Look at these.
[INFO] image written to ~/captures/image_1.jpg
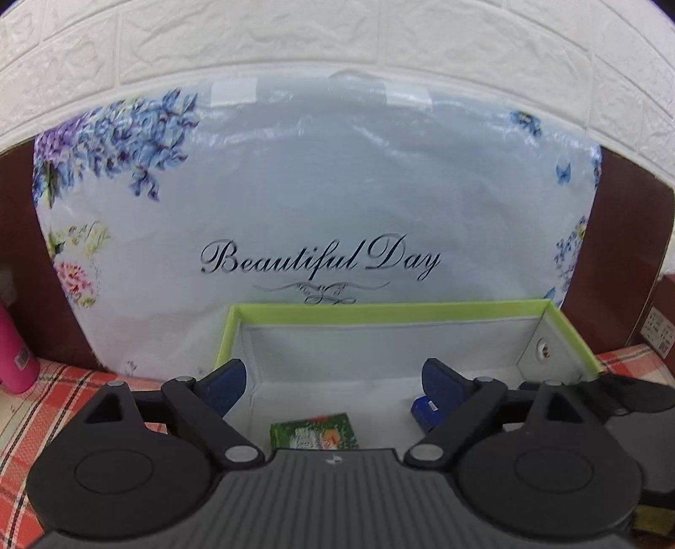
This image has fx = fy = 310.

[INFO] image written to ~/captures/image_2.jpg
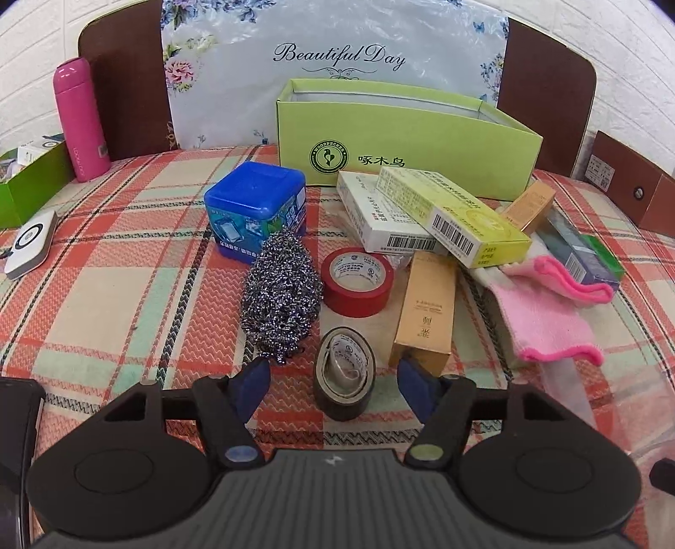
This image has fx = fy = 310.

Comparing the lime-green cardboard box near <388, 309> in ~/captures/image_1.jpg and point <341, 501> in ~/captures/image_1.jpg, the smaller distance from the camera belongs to point <341, 501> in ~/captures/image_1.jpg.
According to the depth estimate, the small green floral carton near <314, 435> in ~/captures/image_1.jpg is 21.4 cm from the camera.
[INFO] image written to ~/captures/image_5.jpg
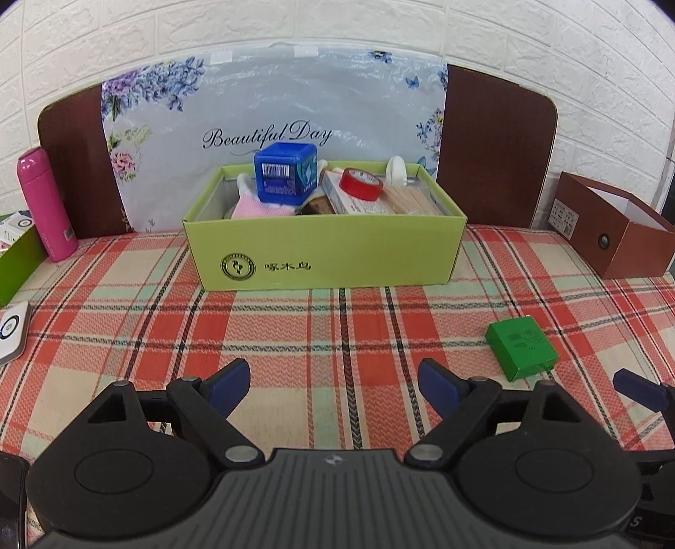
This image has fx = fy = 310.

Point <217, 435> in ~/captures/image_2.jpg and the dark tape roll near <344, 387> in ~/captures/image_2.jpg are 8.4 cm apart.
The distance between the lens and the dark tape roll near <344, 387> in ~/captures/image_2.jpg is 14.2 cm.
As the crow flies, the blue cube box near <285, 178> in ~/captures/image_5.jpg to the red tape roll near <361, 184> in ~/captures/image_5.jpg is 8.0 cm.
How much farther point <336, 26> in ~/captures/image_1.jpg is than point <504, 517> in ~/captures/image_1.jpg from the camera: 11.9 cm.
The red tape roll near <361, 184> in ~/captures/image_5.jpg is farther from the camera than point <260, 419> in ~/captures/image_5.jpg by 9.9 cm.
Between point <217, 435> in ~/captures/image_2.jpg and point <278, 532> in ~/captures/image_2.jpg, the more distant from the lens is point <217, 435> in ~/captures/image_2.jpg.
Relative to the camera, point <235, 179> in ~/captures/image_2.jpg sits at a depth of 19.9 cm.
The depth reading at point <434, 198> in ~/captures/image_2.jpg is 20.9 cm.
